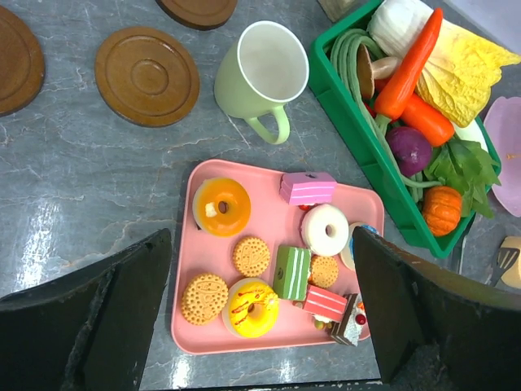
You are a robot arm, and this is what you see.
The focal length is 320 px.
**To move the view from the white donut at (325, 229) over to the orange donut at (221, 206), should the camera pan left or right?**
left

**If y grows downward from the top of the photo, does the green cake slice at (291, 272) have a bigger y than the orange donut at (221, 206)?**
yes

**If this image were mirrored left-to-right, would the orange donut at (221, 206) then be to the right or left of the white donut at (325, 229)?**
right

**In top-left-origin pixel coordinates, is the y of the white donut at (325, 229) minus the y of the yellow donut at (251, 307) positive or negative?**
negative

**After rotating the image 180 degrees, would the yellow donut at (251, 307) be shown lower than the orange donut at (221, 206)?**
no

